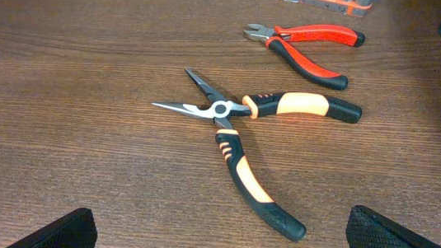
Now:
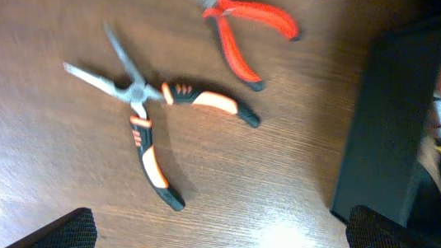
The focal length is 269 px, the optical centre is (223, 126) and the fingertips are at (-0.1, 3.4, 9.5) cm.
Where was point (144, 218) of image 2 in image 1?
out of view
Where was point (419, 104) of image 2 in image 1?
out of view
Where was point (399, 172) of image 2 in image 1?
out of view
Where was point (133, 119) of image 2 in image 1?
[218, 130]
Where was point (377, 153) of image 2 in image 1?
out of view
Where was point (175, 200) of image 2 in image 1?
[290, 222]
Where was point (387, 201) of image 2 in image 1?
out of view
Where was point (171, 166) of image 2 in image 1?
[271, 187]
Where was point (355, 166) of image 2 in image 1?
out of view
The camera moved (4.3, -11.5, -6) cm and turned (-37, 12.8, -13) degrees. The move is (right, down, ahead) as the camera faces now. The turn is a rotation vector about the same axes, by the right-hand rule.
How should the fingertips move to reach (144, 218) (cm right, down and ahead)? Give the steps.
Same point in image 1: out of view, so can't triangulate
Depth by eye ~ 24.7 cm
Right of the camera = (x - centre x) * depth / focal length = (144 - 223) * 24.7 / 269 = -7.3 cm
Down from the camera = (y - centre y) * depth / focal length = (218 - 126) * 24.7 / 269 = 8.4 cm
From the fingertips = (right, down, depth) - fingertips = (-7.3, 8.4, 24.7) - (-0.1, 3.4, 9.5) = (-7.2, 5.0, 15.2) cm
Between the fingers? no
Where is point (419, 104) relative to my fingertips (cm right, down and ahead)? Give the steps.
Same point in image 1: out of view, so can't triangulate
Depth by eye ~ 20.0 cm
Right of the camera ~ 14.8 cm
Down from the camera ~ -1.7 cm
From the fingertips = (right, down, depth) - fingertips = (14.8, -1.7, 20.0) - (-0.1, 3.4, 9.5) = (14.9, -5.1, 10.5) cm
Between the fingers? no
